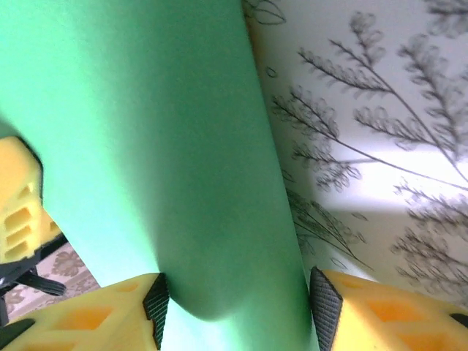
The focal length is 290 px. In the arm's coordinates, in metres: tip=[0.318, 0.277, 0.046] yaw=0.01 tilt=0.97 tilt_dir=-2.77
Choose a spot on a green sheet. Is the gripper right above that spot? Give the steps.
Green sheet: at (134, 96)
Going straight down, the gripper lands at: (239, 284)
Offset right in the picture ≈ -0.029 m
Offset up in the picture ≈ 0.057 m
Picture right, in the arm's axes = (cos(yaw), sin(yaw)) = (cos(0.01), sin(0.01)) = (1.000, 0.010)
Picture up, in the arm's axes = (-sin(yaw), cos(yaw)) = (-0.010, 1.000)
Move = offset right × picture right + offset up × picture up = -0.029 × (1.000, 0.010) + 0.057 × (-0.010, 1.000) = (-0.030, 0.057) m
Goal = tip + move = (0.318, 0.277) + (-0.030, 0.057) = (0.288, 0.334) m
Distance to move = √((-0.030)² + 0.057²) = 0.064 m
Lined up (within 0.02 m)? 0.064 ≥ 0.02, so no
